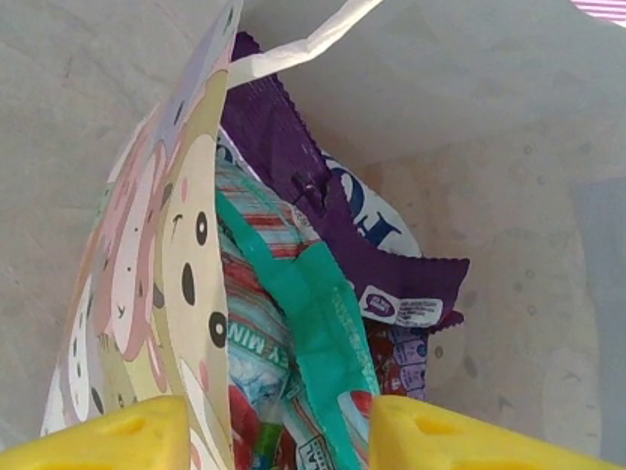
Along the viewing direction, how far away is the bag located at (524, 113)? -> 9 in
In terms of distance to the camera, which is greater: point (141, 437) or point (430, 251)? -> point (430, 251)
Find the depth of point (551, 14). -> 6 in
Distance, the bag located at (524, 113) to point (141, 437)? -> 8 in
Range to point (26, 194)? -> 13 in
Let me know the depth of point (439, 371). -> 11 in
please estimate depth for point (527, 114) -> 9 in
